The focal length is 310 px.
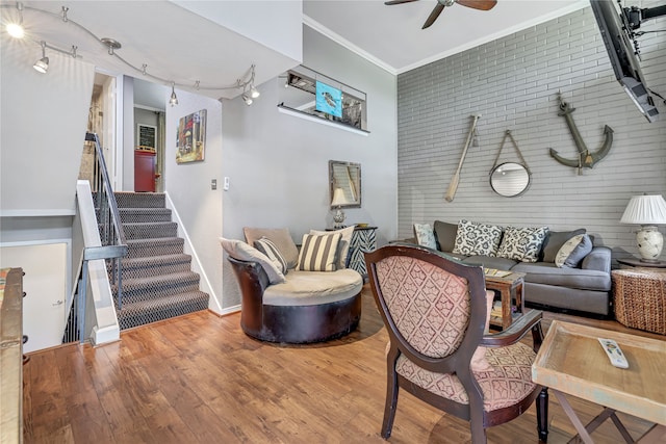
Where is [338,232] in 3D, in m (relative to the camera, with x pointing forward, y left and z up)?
(3.33, -0.06, -0.11)

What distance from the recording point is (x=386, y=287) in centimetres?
138

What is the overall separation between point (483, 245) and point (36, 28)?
483 cm

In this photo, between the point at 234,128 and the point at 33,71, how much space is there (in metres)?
1.57

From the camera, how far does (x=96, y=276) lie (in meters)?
2.80

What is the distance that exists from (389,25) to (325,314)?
3893mm

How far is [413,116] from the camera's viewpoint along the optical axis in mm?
5453

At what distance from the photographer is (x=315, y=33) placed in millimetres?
4172

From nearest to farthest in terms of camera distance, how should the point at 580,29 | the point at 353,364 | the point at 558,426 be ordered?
the point at 558,426 → the point at 353,364 → the point at 580,29

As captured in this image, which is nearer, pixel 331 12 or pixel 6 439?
pixel 6 439

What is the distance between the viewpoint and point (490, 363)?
131 cm

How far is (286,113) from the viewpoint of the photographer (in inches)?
151

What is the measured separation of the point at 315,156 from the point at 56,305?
459 centimetres

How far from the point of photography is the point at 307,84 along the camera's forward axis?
161 inches

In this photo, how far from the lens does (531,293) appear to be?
3459 millimetres

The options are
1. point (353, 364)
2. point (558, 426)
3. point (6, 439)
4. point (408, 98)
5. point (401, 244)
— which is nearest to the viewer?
point (6, 439)

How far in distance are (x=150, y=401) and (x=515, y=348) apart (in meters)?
2.04

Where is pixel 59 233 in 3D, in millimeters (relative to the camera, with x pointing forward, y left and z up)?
(3760, 3323, -139)

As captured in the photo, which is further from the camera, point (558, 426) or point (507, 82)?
point (507, 82)

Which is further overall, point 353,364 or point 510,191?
point 510,191

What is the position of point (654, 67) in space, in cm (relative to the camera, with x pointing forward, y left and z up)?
(343, -357, 172)

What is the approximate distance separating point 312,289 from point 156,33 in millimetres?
2133

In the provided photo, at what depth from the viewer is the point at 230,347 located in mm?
2531
